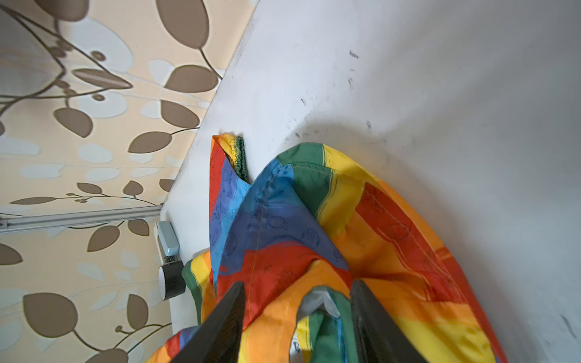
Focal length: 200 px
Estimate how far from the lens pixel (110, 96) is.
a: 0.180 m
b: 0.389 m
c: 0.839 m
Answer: b
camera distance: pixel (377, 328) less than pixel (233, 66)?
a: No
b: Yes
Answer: b
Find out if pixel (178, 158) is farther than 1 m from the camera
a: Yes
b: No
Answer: b
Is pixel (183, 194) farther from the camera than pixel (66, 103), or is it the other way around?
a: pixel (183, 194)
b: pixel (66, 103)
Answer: a
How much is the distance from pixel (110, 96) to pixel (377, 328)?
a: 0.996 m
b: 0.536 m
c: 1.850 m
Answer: b
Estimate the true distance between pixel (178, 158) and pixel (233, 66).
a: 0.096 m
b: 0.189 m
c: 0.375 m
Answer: c
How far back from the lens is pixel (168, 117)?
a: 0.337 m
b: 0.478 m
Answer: b
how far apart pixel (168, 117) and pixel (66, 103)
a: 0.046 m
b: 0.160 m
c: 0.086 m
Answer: b
